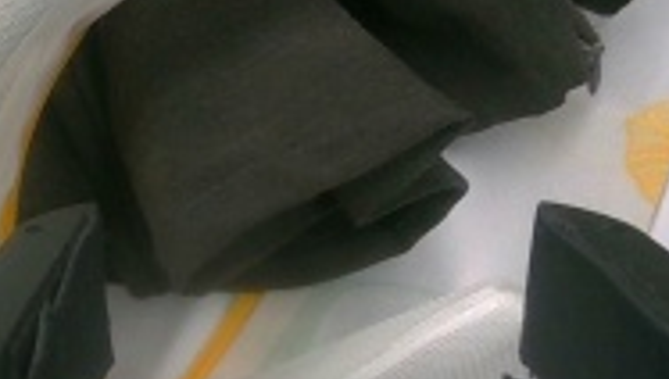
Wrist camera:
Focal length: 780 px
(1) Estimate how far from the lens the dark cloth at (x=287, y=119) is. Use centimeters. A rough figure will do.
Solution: Roughly 17 cm.
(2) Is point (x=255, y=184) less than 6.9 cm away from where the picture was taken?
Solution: No.
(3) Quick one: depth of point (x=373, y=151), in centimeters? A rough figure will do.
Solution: Roughly 17 cm.
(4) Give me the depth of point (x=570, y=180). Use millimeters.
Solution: Roughly 236 mm.
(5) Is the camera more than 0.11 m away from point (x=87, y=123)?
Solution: Yes.
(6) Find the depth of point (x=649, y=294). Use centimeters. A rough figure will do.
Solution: Roughly 8 cm.
